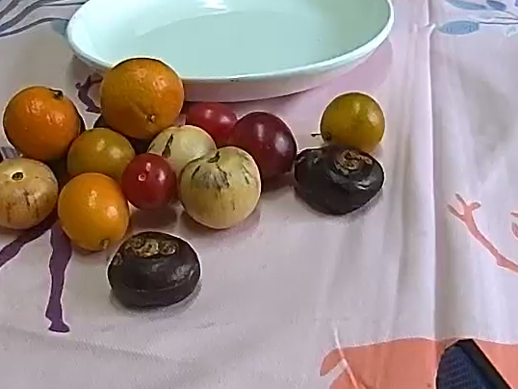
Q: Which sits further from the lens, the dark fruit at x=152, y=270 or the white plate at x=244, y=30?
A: the white plate
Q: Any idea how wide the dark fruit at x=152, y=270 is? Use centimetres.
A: 4.1 centimetres
